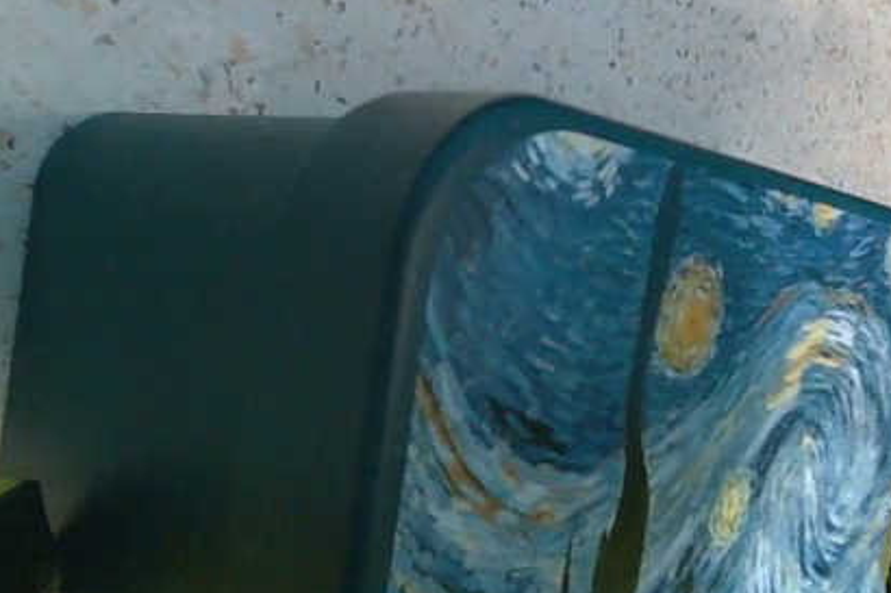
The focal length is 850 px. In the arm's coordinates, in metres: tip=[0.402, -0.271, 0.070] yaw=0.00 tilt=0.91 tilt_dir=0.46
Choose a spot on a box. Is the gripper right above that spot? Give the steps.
Box: at (668, 415)
Spot straight below the gripper: (461, 528)
Error right in the image ≈ 0.009 m
Error up in the image ≈ 0.015 m
Image right, in the arm's axes = (cos(yaw), sin(yaw)) = (cos(0.00), sin(0.00)) = (1.000, 0.000)
Image up, in the arm's axes = (-sin(yaw), cos(yaw)) = (0.000, 1.000)
Move = error right × image right + error up × image up = 0.009 × (1.000, 0.000) + 0.015 × (0.000, 1.000) = (0.009, 0.015) m
Goal = tip + move = (0.402, -0.271) + (0.009, 0.015) = (0.411, -0.256) m
Distance to move = √(0.009² + 0.015²) = 0.017 m
Lined up (within 0.02 m)? 0.017 < 0.02, so yes
